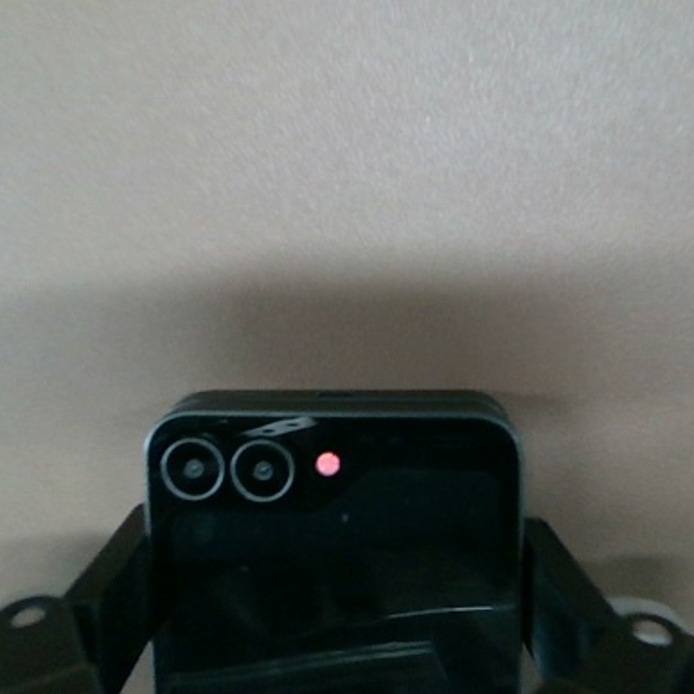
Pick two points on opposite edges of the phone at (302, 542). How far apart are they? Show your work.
True size ≈ 6.9 cm
Edges: (151, 542), (520, 542)
Apparent size = 520 - 151 = 369 px
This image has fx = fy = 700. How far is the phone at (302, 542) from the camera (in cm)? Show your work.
Depth = focal length * true size / apparent size = 700 * 6.9 / 369 = 13.1 cm
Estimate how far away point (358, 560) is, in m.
0.130
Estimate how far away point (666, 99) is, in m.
0.134
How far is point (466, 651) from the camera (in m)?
0.130
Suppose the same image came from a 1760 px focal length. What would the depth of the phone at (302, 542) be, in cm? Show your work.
Depth = focal length * true size / apparent size = 1760 * 6.9 / 369 = 32.9 cm
